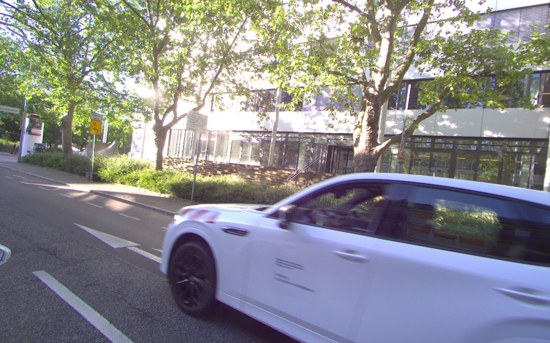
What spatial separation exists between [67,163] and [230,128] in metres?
13.8

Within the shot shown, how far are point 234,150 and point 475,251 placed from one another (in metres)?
26.4

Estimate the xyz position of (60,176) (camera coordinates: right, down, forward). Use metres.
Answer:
(-12.21, -0.14, 15.99)

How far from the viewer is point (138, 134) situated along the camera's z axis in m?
36.1

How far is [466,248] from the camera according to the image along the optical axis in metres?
2.90

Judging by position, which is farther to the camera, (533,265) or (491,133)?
(491,133)

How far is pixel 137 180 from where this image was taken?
13.8 m

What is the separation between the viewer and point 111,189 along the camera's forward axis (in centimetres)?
1275

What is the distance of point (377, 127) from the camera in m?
8.65

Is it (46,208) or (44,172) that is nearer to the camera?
(46,208)

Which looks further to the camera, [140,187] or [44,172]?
[44,172]

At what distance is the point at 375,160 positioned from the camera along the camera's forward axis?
8578 mm

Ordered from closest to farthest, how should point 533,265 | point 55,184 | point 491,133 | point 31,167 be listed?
point 533,265, point 55,184, point 491,133, point 31,167

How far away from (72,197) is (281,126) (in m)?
17.3

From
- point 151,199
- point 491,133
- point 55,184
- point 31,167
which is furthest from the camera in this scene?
point 31,167

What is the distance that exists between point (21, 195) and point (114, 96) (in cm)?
1449

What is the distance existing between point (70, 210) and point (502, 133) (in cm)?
2119

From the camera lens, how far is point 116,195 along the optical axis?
448 inches

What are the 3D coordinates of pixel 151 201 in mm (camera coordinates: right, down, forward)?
(-4810, 837, 10881)

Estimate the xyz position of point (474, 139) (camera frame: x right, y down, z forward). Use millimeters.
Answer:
(12319, -2398, 17540)

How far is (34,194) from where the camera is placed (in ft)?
30.9

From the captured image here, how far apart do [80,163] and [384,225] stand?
60.1ft

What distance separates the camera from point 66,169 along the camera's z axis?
17.4m
